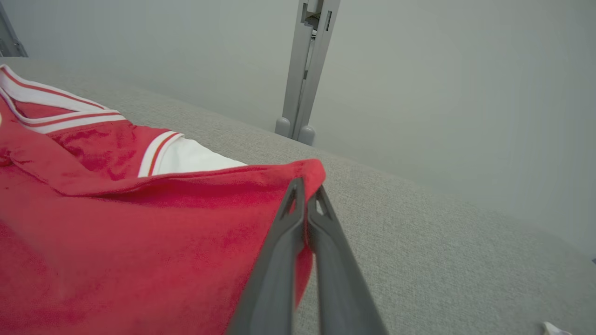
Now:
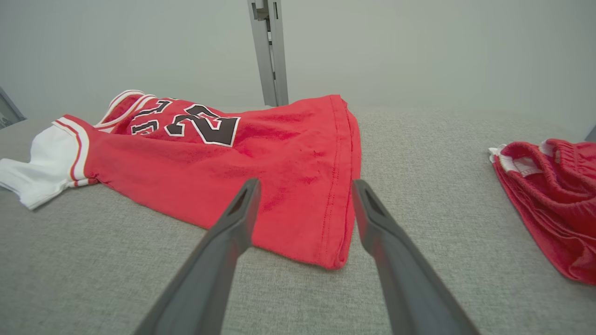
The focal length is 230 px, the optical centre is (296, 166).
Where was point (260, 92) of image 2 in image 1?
[280, 101]
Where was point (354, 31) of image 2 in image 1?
[407, 73]
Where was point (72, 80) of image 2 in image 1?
[78, 20]
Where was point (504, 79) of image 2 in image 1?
[546, 175]
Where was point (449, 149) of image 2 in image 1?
[498, 307]
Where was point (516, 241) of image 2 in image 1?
out of view
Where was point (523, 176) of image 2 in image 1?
out of view
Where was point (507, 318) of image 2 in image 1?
out of view
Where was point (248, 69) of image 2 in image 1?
[275, 72]
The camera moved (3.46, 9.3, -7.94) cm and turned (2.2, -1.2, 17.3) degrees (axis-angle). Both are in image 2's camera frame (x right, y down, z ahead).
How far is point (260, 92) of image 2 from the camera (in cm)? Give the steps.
Match in image 1: (280, 101)
Lens distortion: small
Without the rotation = (280, 101) rotated by (-2.2, 1.2, -17.3) degrees = (268, 117)
Parallax in y = 117 - 92 = 25 px
Pixels from centre = 117 - 166 = -49 px
Depth = (focal length × move down - pixels from centre × move ahead) / parallax = (230 × 9.3 - (-49) × (-7.94)) / 25 = (2139 - 389.06) / 25 = 1749.94 / 25 = 70.0 cm
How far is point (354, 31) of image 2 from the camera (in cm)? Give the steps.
Match in image 1: (407, 73)
Lens distortion: small
Without the rotation = (407, 73) rotated by (-2.2, 1.2, -17.3) degrees = (380, 53)
Parallax in x = 380 - 354 = 26 px
Pixels from centre = 380 - 296 = 84 px
Depth = (focal length × move right - pixels from centre × move ahead) / parallax = (230 × 3.46 - 84 × (-7.94)) / 26 = (795.8 - (-666.96)) / 26 = 1462.76 / 26 = 56.3 cm
